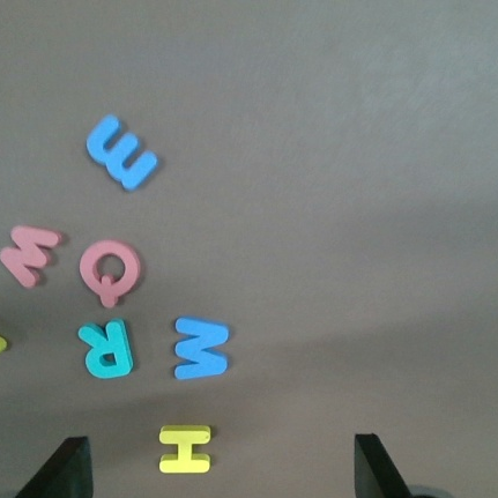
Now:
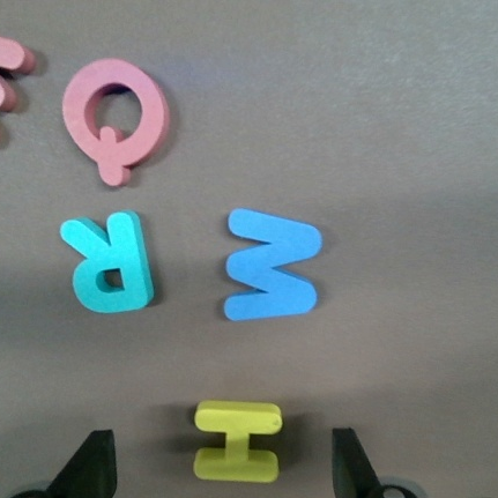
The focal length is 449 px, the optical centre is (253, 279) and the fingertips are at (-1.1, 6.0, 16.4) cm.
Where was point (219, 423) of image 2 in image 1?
[174, 438]
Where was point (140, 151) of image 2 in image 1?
[124, 289]
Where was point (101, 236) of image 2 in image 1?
[102, 335]
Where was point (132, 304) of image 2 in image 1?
[121, 372]
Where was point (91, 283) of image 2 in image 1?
[97, 361]
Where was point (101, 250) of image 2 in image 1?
[102, 342]
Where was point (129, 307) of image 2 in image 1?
[119, 374]
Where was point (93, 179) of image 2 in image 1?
[96, 302]
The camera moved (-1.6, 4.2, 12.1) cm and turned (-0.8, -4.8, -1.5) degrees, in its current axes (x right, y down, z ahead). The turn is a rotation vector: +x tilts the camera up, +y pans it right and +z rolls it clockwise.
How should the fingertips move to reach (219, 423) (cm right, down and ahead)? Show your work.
Same point in image 1: (174, 438)
Lens distortion: small, but the point shifts too little to triangulate reliably
Depth ≈ 16.3 cm
Right of the camera = (x − centre x) × depth ÷ focal length = (219 − 253) × 16.3 ÷ 449 = -1.2 cm
Down from the camera = (y − centre y) × depth ÷ focal length = (423 − 279) × 16.3 ÷ 449 = 5.2 cm
From the fingertips = (right, down, depth) − fingertips = (-1.2, 5.2, 16.3) − (-1.1, 6.0, 16.4) = (-0.1, -0.8, -0.1) cm
Is that point where the fingertips would close? yes
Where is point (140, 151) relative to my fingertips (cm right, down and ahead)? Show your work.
Same point in image 1: (124, 289)
Lens distortion: small
Without the rotation = (124, 289) rotated by (0.8, 4.8, 1.5) degrees = (164, 280)
Parallax in y = 280 − 151 = 129 px
Pixels from centre = 280 − 279 = 1 px
Depth = (focal length × move down − pixels from centre × move ahead) ÷ parallax = (449 × 4.2 − 1 × 12.1) ÷ 129 = (1885.8 − 12.1) ÷ 129 = 1873.7 ÷ 129 = 14.5 cm
Right of the camera = (x − centre x) × depth ÷ focal length = (140 − 253) × 14.5 ÷ 449 = -3.6 cm
Down from the camera = (y − centre y) × depth ÷ focal length = (151 − 279) × 14.5 ÷ 449 = -4.1 cm
From the fingertips = (right, down, depth) − fingertips = (-3.6, -4.1, 14.5) − (-1.1, 6.0, 16.4) = (-2.5, -10.1, -1.9) cm
Is that point where the fingertips would close? no
